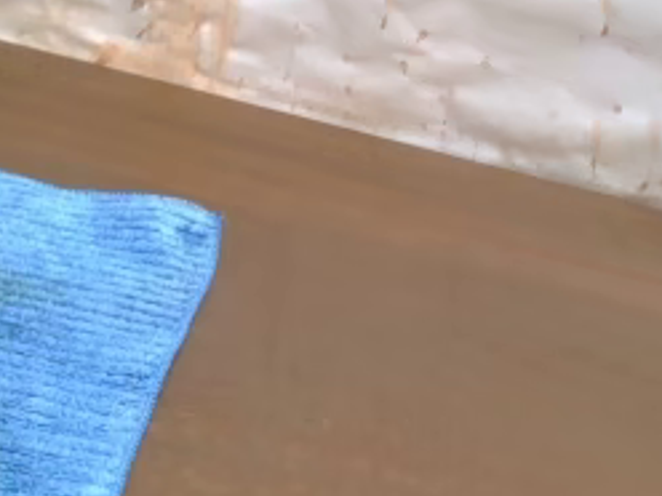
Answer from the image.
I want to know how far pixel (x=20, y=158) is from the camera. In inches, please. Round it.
~19in

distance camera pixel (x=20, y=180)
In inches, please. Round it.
~18in

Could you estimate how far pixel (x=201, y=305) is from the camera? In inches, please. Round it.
~16in

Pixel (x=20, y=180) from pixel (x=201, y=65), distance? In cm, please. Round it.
~20cm

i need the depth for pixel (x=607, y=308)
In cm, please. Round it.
~50cm

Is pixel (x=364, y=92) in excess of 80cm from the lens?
No

